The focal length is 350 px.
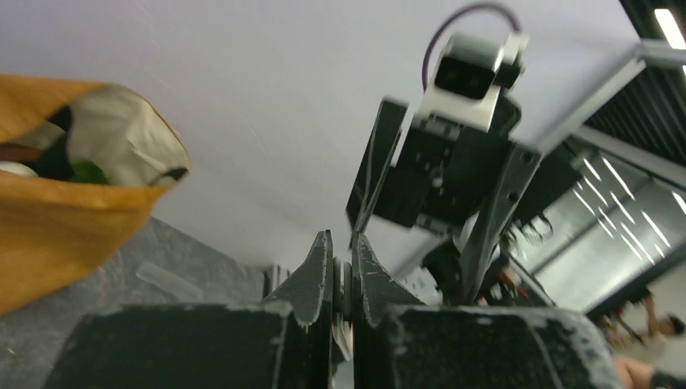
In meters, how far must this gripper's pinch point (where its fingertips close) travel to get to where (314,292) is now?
0.067

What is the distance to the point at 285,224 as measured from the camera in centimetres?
83.7

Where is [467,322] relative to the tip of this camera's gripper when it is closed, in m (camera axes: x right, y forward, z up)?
(0.013, -0.116, 0.007)

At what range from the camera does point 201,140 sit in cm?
71.1

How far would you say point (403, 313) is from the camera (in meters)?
0.034

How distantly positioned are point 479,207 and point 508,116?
101 mm

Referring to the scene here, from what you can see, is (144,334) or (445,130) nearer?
(144,334)

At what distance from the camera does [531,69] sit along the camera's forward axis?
739 millimetres

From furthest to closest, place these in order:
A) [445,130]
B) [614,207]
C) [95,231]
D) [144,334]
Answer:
[614,207] > [95,231] > [445,130] > [144,334]

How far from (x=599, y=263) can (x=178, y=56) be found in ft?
14.981

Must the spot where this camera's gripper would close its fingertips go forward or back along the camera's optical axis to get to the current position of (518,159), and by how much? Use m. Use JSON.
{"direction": "forward", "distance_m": 0.109}

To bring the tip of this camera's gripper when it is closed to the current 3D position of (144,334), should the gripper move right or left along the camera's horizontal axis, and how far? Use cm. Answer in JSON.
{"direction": "left", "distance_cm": 1.7}

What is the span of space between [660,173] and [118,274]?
16.090 ft

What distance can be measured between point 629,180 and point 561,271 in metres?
1.291

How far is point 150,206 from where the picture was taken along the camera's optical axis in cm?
40.6

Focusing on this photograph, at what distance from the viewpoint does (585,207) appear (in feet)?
13.534

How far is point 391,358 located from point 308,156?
744 mm

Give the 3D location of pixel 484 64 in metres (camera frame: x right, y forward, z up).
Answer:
(0.098, 0.251, 0.094)

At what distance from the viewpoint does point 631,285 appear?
3.604 m

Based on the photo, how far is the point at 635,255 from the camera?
3673mm

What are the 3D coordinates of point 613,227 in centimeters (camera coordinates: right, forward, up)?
(297.3, 388.0, -35.9)

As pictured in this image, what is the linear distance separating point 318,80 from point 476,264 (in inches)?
21.71

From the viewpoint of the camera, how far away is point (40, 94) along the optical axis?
0.399m

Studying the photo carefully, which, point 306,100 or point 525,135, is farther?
point 525,135

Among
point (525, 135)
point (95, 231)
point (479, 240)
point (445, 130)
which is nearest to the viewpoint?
point (479, 240)

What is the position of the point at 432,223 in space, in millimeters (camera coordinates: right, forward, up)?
(75, 311, -25)

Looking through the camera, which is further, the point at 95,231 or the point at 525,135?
the point at 525,135
